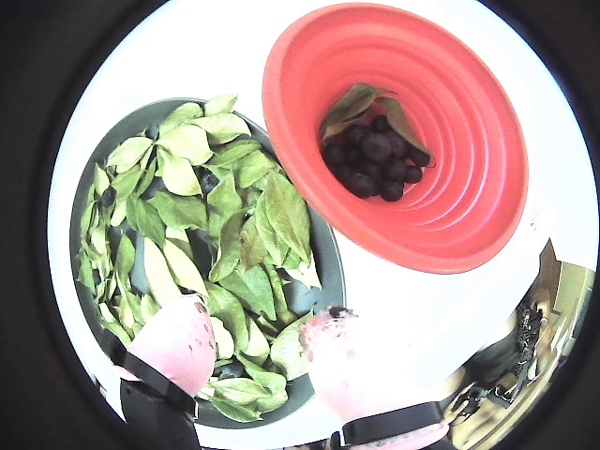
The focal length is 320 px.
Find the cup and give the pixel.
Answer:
(469, 187)

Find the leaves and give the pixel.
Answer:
(225,206)

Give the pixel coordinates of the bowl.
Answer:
[323,258]

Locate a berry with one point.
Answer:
(108, 197)

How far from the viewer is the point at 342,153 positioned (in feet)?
0.61
